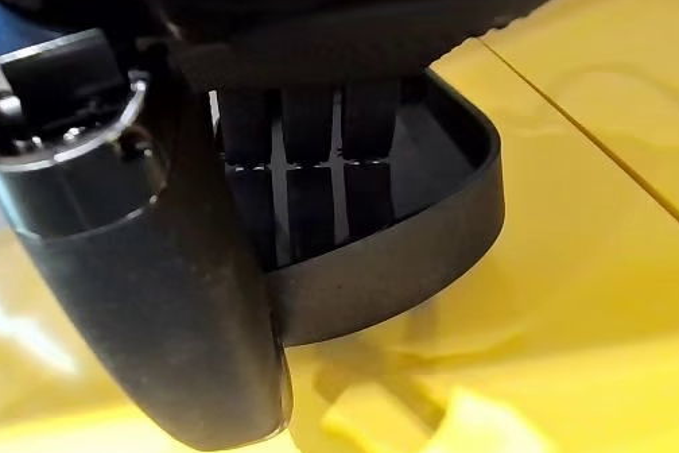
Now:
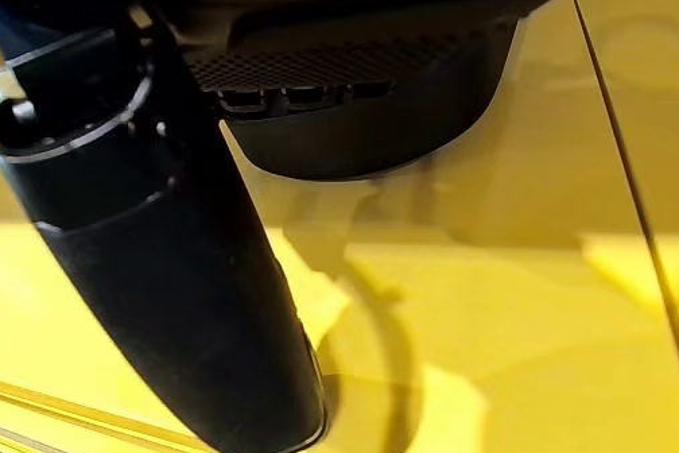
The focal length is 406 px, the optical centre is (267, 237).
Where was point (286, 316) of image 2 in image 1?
on the gripper
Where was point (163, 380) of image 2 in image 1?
on the gripper
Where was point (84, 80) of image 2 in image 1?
on the gripper
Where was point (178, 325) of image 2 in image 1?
on the gripper
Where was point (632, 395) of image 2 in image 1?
out of view
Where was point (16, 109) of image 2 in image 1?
on the gripper
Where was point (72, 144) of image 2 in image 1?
on the gripper
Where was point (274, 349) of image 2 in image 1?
on the gripper
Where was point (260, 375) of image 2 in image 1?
on the gripper
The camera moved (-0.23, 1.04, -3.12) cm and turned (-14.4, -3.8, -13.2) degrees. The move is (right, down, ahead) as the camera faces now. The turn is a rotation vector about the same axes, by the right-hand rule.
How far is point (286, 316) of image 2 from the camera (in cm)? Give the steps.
Match in image 1: it moves with the camera, so can't triangulate
Depth ≈ 8.5 cm
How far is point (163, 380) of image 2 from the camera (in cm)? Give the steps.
Match in image 1: it moves with the camera, so can't triangulate
Depth ≈ 8.0 cm
